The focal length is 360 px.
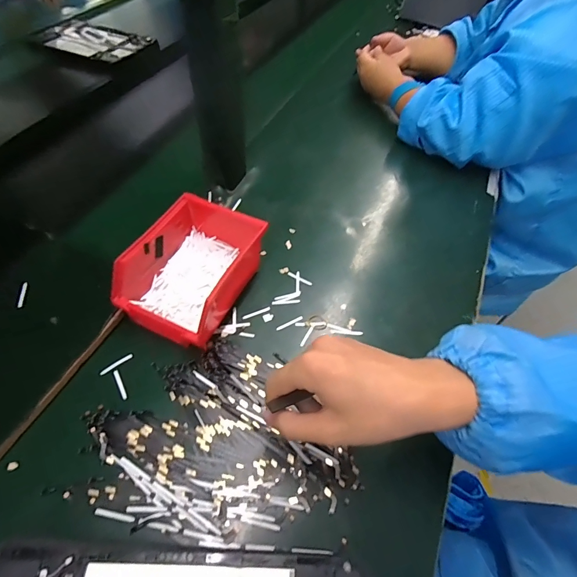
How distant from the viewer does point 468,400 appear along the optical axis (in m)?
0.223

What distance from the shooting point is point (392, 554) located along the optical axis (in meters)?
0.280

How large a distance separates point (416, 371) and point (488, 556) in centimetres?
30.2

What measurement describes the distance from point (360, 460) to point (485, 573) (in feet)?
0.655

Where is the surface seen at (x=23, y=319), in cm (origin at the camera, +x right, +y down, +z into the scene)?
(-29.4, 3.4, 40.0)

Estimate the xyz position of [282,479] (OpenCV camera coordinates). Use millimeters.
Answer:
(-5, 162, 306)

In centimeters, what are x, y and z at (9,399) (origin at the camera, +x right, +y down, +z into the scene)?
(-28.2, 11.2, 36.5)

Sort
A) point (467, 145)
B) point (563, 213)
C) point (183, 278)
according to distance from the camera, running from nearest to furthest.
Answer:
point (183, 278), point (467, 145), point (563, 213)

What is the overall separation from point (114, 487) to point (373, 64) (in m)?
0.728

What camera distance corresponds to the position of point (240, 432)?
0.327 metres

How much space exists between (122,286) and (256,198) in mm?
233

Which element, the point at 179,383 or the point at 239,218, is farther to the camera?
the point at 239,218

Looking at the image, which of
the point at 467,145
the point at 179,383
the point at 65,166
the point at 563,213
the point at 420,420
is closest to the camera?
the point at 420,420

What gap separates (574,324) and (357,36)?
4.625 feet

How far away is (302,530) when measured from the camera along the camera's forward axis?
0.939 feet

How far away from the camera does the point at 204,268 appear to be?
0.403m

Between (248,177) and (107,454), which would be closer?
(107,454)

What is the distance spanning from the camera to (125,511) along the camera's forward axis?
0.945 ft

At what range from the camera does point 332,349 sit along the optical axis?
0.238 meters

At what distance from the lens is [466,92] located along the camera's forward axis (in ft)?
1.711

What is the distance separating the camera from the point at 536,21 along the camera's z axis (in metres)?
0.468

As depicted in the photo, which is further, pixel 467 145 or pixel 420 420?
pixel 467 145

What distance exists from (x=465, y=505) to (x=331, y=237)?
0.389m
